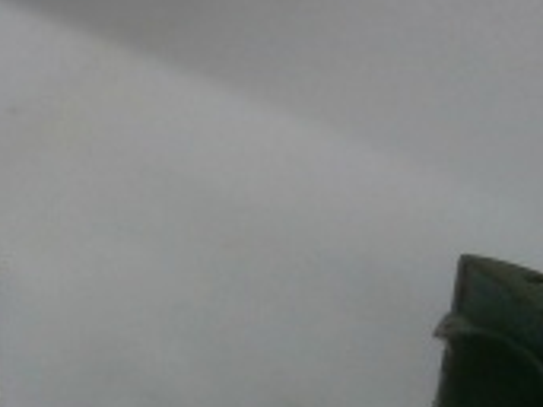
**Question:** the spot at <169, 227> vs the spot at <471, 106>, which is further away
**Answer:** The spot at <471, 106> is more distant.

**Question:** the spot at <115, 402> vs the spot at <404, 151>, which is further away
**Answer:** The spot at <404, 151> is more distant.

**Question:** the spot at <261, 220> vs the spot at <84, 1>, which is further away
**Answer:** The spot at <84, 1> is more distant.

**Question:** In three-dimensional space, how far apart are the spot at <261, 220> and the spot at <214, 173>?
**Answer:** Around 0.7 inches, point to point.

